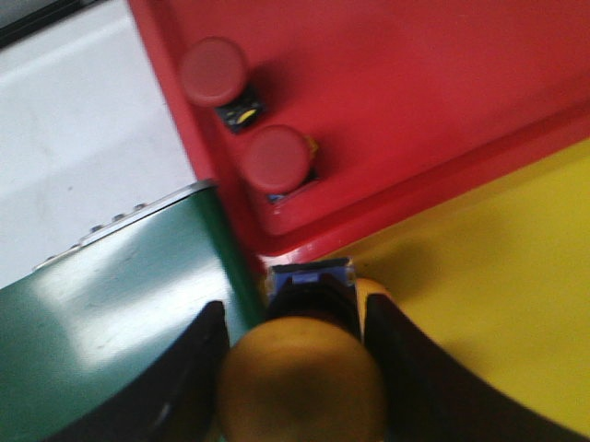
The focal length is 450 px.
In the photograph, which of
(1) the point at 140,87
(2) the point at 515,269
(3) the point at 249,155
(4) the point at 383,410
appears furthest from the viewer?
(1) the point at 140,87

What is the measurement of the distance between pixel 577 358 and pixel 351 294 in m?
0.263

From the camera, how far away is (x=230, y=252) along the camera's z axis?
0.838 feet

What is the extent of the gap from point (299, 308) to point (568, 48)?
1.002 feet

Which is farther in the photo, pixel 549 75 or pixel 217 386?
pixel 549 75

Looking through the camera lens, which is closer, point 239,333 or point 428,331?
point 239,333

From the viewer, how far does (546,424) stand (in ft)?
0.202

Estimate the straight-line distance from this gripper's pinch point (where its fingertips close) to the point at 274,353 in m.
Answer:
0.033

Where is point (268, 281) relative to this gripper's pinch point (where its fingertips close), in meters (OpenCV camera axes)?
(-0.010, -0.012, 0.012)

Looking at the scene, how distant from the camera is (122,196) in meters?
0.333

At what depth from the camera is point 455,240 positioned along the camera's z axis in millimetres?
311

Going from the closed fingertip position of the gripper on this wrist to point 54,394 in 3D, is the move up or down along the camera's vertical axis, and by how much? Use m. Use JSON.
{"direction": "down", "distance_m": 0.071}

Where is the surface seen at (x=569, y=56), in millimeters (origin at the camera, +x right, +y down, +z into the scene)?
(188, -104, 310)

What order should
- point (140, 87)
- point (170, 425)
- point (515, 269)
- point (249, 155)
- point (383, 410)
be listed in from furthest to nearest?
point (140, 87), point (515, 269), point (249, 155), point (383, 410), point (170, 425)

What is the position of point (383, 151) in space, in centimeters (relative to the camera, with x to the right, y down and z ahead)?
(6.3, -4.1, 31.5)

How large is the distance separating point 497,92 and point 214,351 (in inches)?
11.45

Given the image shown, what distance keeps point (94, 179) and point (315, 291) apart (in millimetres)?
272

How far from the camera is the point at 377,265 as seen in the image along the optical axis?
31.3 cm

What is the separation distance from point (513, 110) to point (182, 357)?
0.980 feet

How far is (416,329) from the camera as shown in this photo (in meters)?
0.094

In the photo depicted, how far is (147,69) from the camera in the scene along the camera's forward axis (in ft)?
1.105

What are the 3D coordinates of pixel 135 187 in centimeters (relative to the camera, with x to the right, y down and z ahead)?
(-11.4, -1.7, 33.2)

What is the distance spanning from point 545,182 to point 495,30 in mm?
109

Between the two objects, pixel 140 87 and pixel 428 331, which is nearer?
pixel 428 331

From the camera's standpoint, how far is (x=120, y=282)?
0.256m

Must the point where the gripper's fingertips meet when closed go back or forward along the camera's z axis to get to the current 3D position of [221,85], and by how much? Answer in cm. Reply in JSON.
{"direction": "forward", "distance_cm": 13.4}

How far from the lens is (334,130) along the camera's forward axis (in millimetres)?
318
